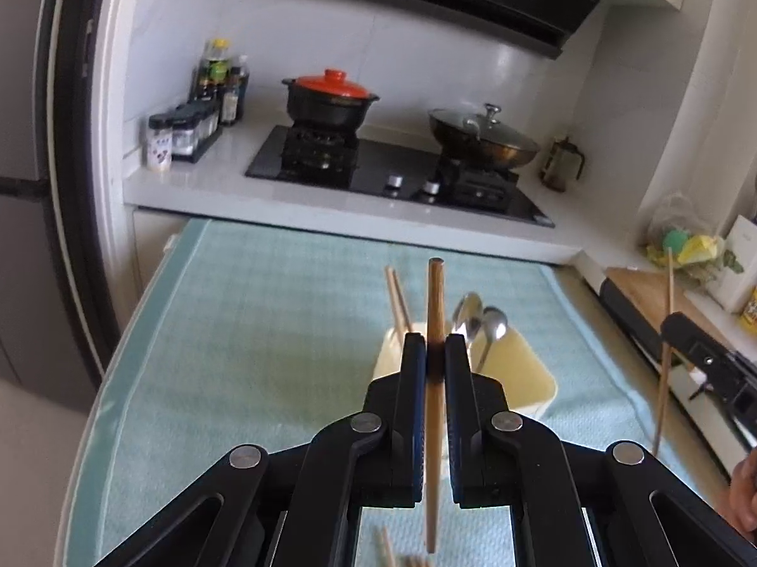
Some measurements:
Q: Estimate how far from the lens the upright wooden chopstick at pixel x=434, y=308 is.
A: 14.3 cm from the camera.
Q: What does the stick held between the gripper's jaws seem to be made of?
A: It seems to be made of wood.
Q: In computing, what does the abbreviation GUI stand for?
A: Graphical user interface
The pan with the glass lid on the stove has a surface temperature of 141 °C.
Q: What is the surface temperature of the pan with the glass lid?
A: Its surface temperature is 141 °C.
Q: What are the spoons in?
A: The spoons are in a cream-coloured container on the cloth-covered table.
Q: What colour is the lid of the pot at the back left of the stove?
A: The lid is orange-red.
